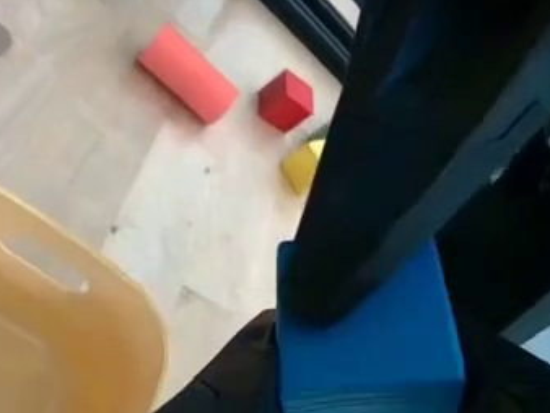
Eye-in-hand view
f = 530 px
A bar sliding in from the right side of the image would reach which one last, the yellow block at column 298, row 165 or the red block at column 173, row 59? The red block
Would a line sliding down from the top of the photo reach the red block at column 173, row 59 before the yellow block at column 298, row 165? Yes
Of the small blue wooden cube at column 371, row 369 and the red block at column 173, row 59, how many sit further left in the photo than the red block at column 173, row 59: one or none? None
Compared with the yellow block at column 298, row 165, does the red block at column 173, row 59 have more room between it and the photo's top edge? No
